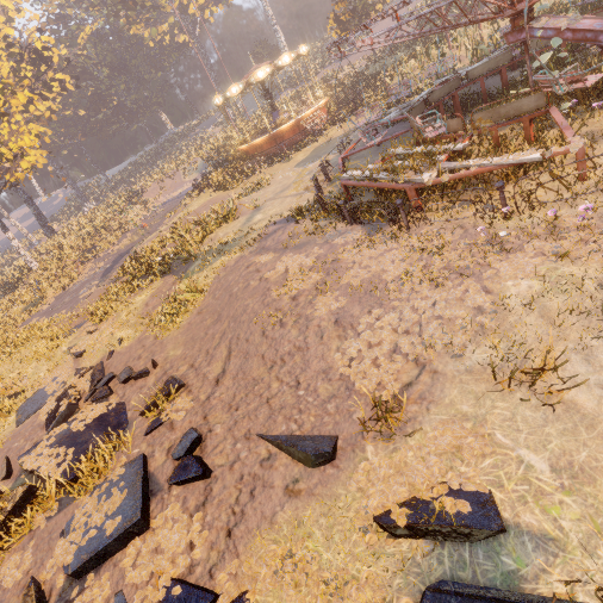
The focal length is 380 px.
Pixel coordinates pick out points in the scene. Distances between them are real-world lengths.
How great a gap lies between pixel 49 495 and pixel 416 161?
10869 mm

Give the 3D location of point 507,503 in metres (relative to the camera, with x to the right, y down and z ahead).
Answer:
(2.03, 2.01, 3.92)

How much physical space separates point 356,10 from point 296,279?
120 ft

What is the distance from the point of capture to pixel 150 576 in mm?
4859

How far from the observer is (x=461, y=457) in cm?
449

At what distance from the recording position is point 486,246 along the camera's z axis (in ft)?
22.7

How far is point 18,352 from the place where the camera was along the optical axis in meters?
14.5

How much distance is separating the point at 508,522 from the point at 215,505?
3.66 meters

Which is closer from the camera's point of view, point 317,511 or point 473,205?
point 317,511

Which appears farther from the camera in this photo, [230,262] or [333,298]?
[230,262]

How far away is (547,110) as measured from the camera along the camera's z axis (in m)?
9.02

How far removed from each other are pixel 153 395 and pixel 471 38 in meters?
27.5

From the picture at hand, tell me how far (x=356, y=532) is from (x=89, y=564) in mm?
4043

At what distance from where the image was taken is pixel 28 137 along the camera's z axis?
25288 millimetres

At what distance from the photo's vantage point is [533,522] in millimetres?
3710

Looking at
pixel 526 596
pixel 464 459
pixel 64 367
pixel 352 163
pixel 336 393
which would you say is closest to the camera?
pixel 526 596

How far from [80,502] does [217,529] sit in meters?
3.35

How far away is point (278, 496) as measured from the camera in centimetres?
505

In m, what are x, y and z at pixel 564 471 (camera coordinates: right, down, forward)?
(2.59, 1.69, 3.96)

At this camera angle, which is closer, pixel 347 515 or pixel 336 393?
pixel 347 515

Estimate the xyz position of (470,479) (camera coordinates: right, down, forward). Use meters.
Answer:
(1.79, 1.92, 4.21)

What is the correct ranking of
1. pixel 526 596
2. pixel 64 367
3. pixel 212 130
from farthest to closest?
pixel 212 130 → pixel 64 367 → pixel 526 596

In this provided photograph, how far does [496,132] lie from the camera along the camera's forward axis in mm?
9788
